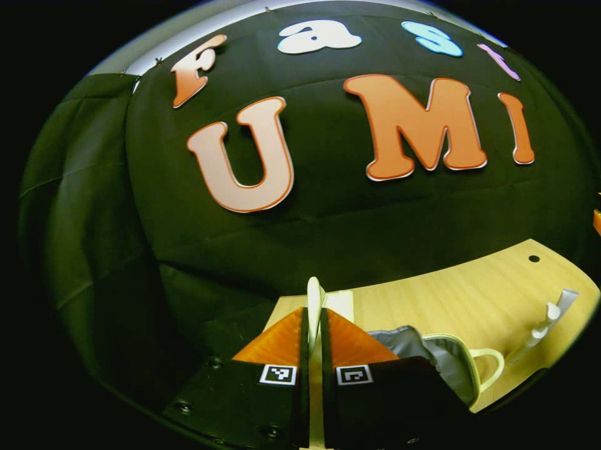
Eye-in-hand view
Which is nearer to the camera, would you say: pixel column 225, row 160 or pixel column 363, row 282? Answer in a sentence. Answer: Weighing pixel column 225, row 160 against pixel column 363, row 282 for camera distance, the nearer is pixel column 225, row 160.
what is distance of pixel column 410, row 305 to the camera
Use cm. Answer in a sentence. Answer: By my estimate, pixel column 410, row 305 is 47.9 cm from the camera.
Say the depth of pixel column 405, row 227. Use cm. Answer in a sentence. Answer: The photo places pixel column 405, row 227 at a depth of 56.2 cm.
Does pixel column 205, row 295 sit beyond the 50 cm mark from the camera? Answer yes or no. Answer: Yes.
